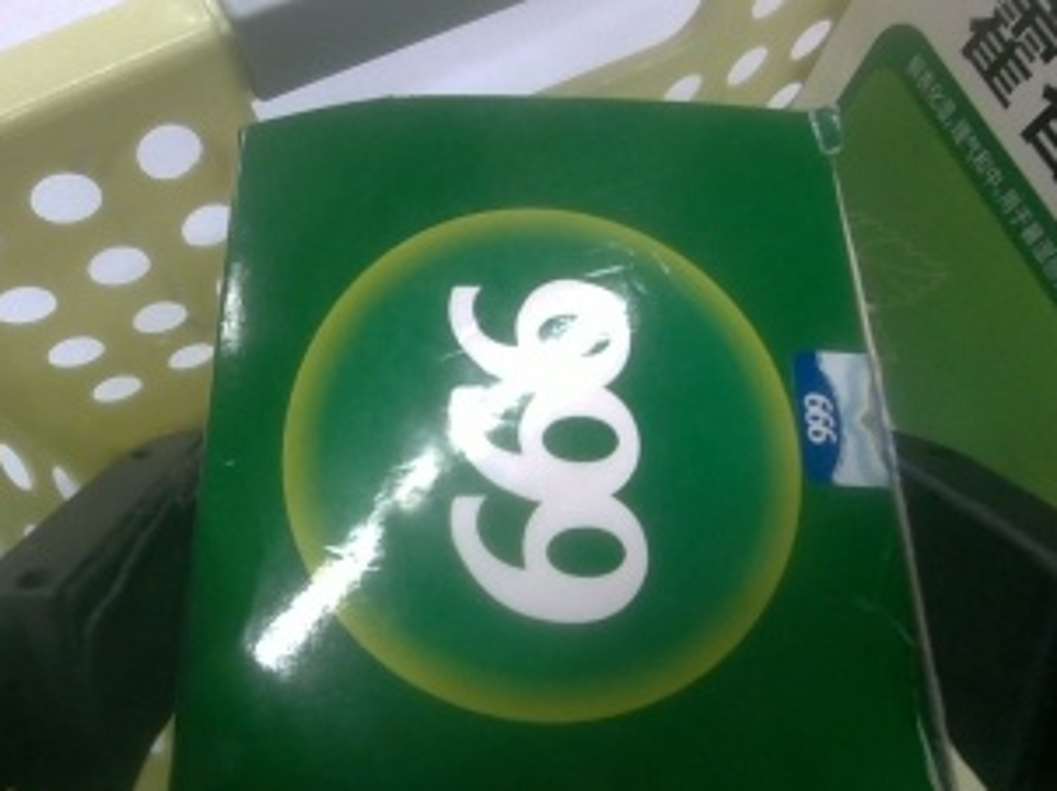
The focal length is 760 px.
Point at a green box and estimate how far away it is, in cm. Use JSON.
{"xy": [554, 631], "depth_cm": 6.6}
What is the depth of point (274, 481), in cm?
7.2
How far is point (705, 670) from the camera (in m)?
0.07
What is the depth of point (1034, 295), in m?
0.11
